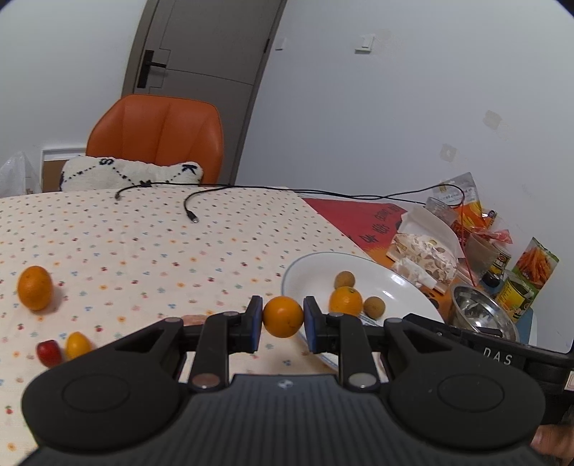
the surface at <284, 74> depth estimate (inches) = 55
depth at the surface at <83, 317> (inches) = 8
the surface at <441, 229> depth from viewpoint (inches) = 16
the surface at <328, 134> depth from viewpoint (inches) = 46
